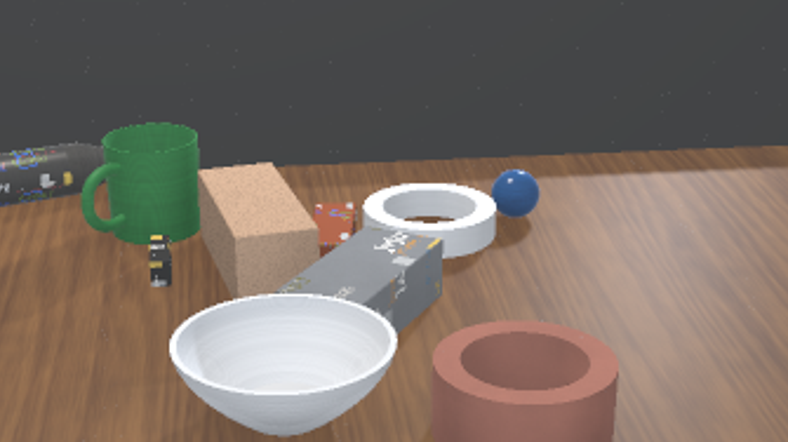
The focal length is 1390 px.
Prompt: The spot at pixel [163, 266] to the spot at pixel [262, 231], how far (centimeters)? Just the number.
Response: 9

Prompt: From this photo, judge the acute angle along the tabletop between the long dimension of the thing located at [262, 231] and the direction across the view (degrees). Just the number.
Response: 72

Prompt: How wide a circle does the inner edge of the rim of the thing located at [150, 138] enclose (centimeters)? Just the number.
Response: 7

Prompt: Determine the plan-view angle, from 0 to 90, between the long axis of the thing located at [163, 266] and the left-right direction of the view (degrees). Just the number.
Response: 81

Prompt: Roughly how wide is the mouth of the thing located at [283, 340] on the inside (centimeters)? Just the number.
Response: 13

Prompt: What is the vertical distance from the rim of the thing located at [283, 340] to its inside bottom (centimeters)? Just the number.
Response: 4

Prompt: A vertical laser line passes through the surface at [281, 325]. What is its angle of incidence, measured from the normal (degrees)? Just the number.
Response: 55

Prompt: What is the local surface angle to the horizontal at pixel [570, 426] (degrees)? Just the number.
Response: 90

